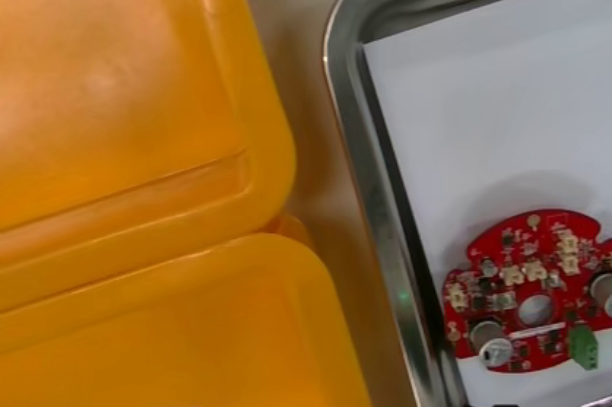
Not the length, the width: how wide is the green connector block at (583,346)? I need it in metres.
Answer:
0.014 metres
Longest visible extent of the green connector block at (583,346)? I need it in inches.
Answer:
0.8 inches
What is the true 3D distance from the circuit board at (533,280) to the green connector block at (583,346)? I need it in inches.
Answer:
1.7 inches
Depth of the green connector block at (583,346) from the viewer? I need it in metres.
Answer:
0.277 metres
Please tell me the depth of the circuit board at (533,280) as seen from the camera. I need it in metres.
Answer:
0.269 metres
